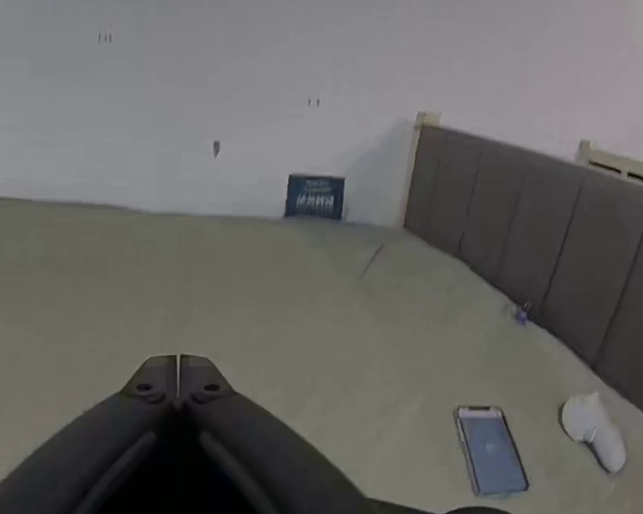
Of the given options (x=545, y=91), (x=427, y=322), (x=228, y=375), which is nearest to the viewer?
(x=228, y=375)

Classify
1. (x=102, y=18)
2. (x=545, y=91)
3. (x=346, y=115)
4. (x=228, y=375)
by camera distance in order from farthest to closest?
(x=545, y=91) > (x=346, y=115) > (x=102, y=18) > (x=228, y=375)

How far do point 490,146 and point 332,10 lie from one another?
58.7 cm

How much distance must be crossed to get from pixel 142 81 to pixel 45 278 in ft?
2.14

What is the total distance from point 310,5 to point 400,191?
62.3 centimetres

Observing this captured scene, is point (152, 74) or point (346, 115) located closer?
point (152, 74)

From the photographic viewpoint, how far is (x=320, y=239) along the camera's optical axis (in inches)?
44.13

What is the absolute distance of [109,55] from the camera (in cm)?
99.9

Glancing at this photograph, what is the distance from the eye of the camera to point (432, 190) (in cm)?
119.4

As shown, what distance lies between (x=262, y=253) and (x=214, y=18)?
647 millimetres

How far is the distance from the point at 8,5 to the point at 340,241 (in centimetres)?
110.9

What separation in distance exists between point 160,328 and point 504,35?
1.39m

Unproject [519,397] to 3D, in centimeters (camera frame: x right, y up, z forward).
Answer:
(29.4, -20.6, 60.8)

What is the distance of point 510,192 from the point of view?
893mm

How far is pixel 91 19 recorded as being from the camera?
945 mm

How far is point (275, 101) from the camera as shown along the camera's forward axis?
1.19 metres

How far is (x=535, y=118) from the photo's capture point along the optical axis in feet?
4.88

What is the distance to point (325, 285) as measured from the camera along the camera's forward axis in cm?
87.0

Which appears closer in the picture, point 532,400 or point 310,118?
point 532,400

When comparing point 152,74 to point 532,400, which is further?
point 152,74

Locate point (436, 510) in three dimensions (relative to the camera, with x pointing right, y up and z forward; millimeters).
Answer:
(137, -267, 431)

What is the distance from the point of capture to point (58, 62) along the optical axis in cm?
95.9

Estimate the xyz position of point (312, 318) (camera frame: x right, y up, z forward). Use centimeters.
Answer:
(-1.2, -10.1, 74.7)
